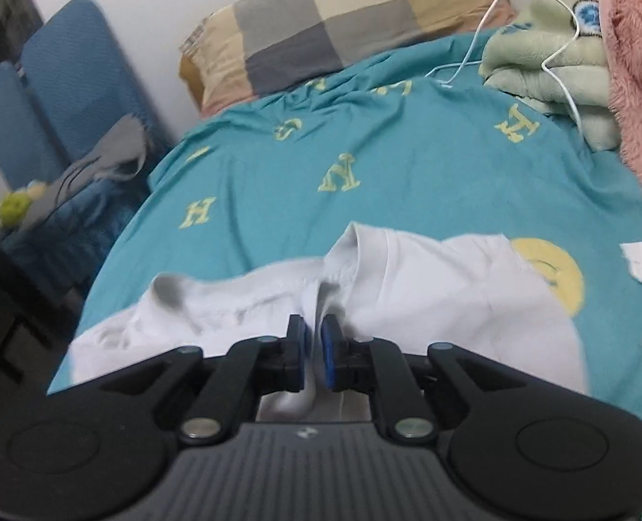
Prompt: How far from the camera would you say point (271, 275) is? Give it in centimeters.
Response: 22.6cm

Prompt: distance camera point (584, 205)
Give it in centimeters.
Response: 22.8cm

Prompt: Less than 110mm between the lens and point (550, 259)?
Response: no

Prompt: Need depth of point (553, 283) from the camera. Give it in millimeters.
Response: 191mm

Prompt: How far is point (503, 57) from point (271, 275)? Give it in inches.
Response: 15.8in

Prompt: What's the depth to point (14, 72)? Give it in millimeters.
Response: 768mm

